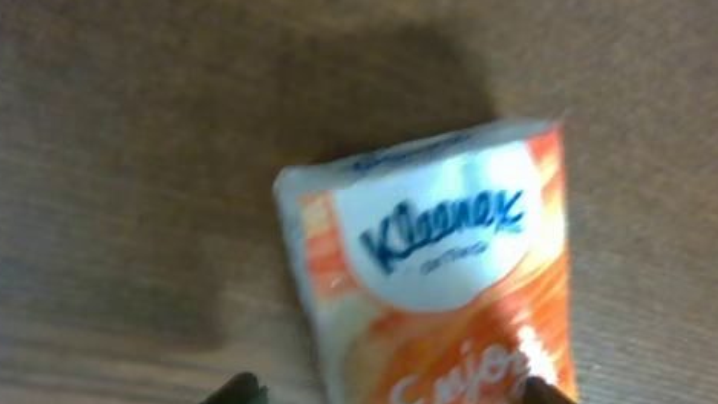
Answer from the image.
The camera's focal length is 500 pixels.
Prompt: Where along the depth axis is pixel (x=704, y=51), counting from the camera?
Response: 12.4 centimeters

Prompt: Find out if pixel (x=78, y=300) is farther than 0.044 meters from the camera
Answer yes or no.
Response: yes

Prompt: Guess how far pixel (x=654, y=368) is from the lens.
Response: 13.6 centimeters

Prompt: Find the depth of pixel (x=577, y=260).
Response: 12.5 centimeters

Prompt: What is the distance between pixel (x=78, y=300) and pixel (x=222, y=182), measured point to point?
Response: 3.6 centimeters

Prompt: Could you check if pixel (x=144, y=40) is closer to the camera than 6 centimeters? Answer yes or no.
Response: no

